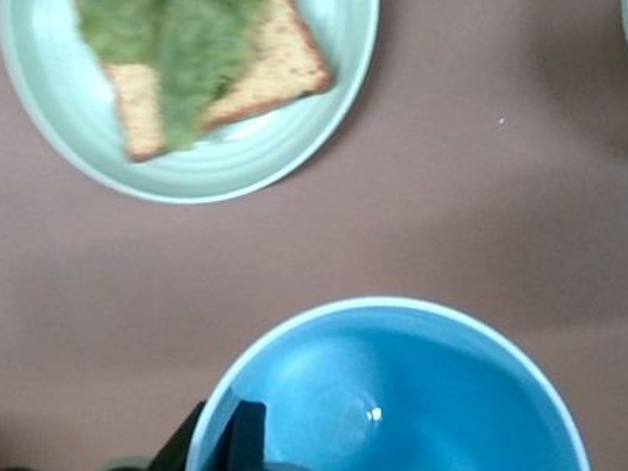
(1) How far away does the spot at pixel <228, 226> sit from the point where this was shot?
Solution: 34.7 centimetres
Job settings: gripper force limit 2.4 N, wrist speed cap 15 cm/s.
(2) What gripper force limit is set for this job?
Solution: The gripper force limit is 2.4 N.
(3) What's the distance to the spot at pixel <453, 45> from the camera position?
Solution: 31.0 centimetres
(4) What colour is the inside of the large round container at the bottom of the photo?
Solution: Bright blue
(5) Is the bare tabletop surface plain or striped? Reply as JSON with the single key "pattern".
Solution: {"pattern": "plain"}
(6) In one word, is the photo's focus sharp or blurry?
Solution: Blurry
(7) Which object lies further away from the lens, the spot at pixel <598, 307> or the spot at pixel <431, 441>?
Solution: the spot at pixel <598, 307>
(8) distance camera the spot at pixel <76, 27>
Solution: 30.0 centimetres
